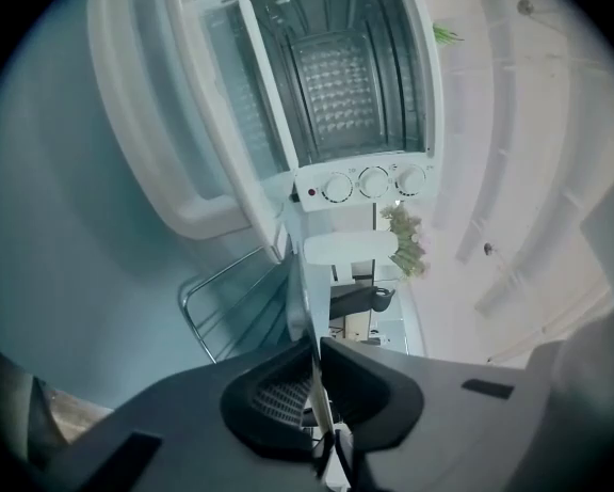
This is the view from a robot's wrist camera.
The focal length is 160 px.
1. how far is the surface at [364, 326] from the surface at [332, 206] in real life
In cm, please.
around 173.6 cm
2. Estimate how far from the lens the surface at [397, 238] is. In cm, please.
around 31.0 cm
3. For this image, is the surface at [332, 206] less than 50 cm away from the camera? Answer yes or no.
yes
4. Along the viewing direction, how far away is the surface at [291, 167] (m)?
around 0.256 m
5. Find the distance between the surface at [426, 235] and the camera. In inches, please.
around 11.5 in
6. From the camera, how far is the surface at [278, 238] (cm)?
around 8.6 cm
